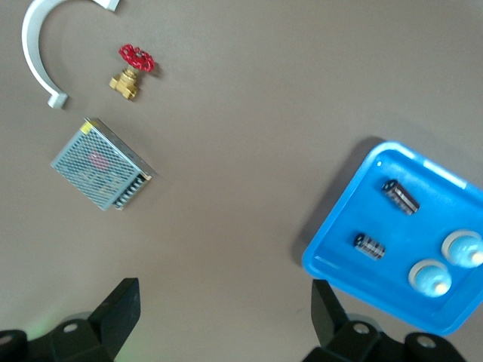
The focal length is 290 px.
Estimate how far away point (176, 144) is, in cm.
49.1
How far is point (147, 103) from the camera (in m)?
0.475
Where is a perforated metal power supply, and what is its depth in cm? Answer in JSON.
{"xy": [96, 161], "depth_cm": 46.6}
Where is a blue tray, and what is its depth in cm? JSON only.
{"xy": [451, 203], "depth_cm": 50.9}
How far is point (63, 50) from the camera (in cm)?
45.6
